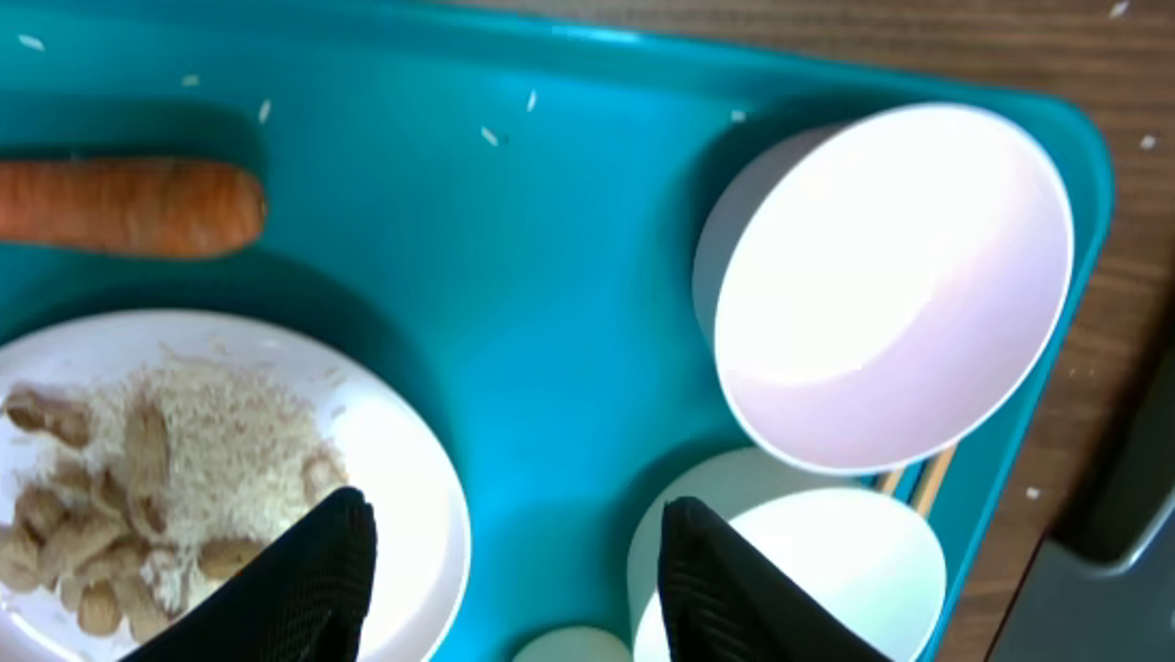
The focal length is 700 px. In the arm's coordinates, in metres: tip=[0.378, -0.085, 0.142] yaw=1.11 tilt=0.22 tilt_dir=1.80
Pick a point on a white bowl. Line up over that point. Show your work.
White bowl: at (883, 256)
Where the gripper would land: (443, 242)
Offset right in the picture ~ 0.160 m
Offset up in the picture ~ -0.010 m
Picture right, in the arm's axes = (cos(yaw), sin(yaw)) = (cos(1.11), sin(1.11)) = (0.445, 0.896)
Picture up, in the arm's axes = (-sin(yaw), cos(yaw)) = (-0.896, 0.445)
Move = offset right * picture right + offset up * picture up = 0.160 * (0.445, 0.896) + (-0.010) * (-0.896, 0.445) = (0.080, 0.139) m
New position = tip + move = (0.378, -0.085) + (0.080, 0.139) = (0.458, 0.054) m
Length of the move = sqrt(0.080**2 + 0.139**2) = 0.160 m
Lined up before the move (within 0.02 m)? 0.160 >= 0.02, so no
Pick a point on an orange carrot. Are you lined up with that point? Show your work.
Orange carrot: at (170, 209)
Where the gripper would land: (443, 242)
Offset right in the picture ~ -0.075 m
Offset up in the picture ~ 0.019 m
Picture right, in the arm's axes = (cos(yaw), sin(yaw)) = (cos(1.11), sin(1.11)) = (0.445, 0.896)
Picture up, in the arm's axes = (-sin(yaw), cos(yaw)) = (-0.896, 0.445)
Move = offset right * picture right + offset up * picture up = -0.075 * (0.445, 0.896) + 0.019 * (-0.896, 0.445) = (-0.050, -0.059) m
New position = tip + move = (0.378, -0.085) + (-0.050, -0.059) = (0.328, -0.144) m
Length of the move = sqrt((-0.050)**2 + (-0.059)**2) = 0.077 m
Lined up (within 0.02 m)? 0.077 >= 0.02, so no
